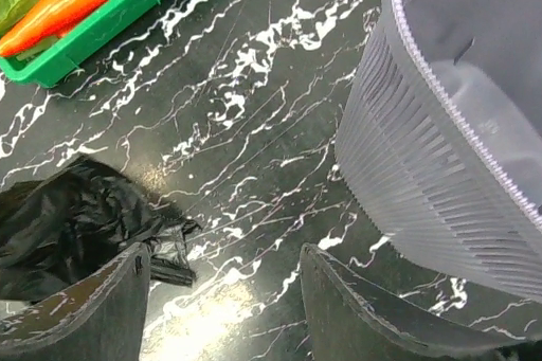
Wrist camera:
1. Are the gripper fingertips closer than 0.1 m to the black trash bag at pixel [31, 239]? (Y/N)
N
